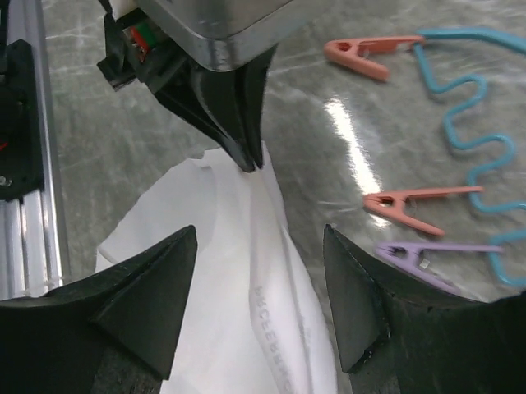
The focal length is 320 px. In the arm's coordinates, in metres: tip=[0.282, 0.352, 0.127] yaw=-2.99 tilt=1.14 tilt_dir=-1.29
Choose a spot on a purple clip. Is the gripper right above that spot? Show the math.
Purple clip: pixel (408, 262)
Spot straight below the gripper: (303, 252)
Gap right in the image ≈ 0.075 m
Gap up in the image ≈ -0.009 m
Image right, in the arm's axes = (cos(yaw), sin(yaw)) = (cos(-2.99), sin(-2.99)) = (-0.989, -0.151)
Image up, in the arm's axes = (-sin(yaw), cos(yaw)) = (0.151, -0.989)
Move = gap right × image right + gap up × image up = 0.075 × (-0.989, -0.151) + (-0.009) × (0.151, -0.989) = (-0.076, -0.002) m
New position = tip + move = (0.282, 0.352) + (-0.076, -0.002) = (0.206, 0.350) m
Length of the move = √((-0.076)² + (-0.002)²) = 0.076 m
Lined up (within 0.02 m)? 0.076 ≥ 0.02, so no
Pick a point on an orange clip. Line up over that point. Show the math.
Orange clip: pixel (397, 199)
Spot straight below the gripper: (303, 252)
Gap right in the image ≈ 0.072 m
Gap up in the image ≈ 0.035 m
Image right, in the arm's axes = (cos(yaw), sin(yaw)) = (cos(-2.99), sin(-2.99)) = (-0.989, -0.151)
Image up, in the arm's axes = (-sin(yaw), cos(yaw)) = (0.151, -0.989)
Move = gap right × image right + gap up × image up = 0.072 × (-0.989, -0.151) + 0.035 × (0.151, -0.989) = (-0.066, -0.045) m
New position = tip + move = (0.282, 0.352) + (-0.066, -0.045) = (0.216, 0.307) m
Length of the move = √((-0.066)² + (-0.045)²) = 0.080 m
Already lined up (within 0.02 m)? 0.080 ≥ 0.02, so no
